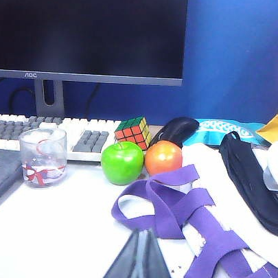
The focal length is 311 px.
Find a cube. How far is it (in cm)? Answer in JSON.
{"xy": [132, 133], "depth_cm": 65.5}
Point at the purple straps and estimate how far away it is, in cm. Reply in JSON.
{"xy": [175, 213], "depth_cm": 45.6}
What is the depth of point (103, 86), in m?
0.768
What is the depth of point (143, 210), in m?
0.504
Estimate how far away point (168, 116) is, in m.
0.804
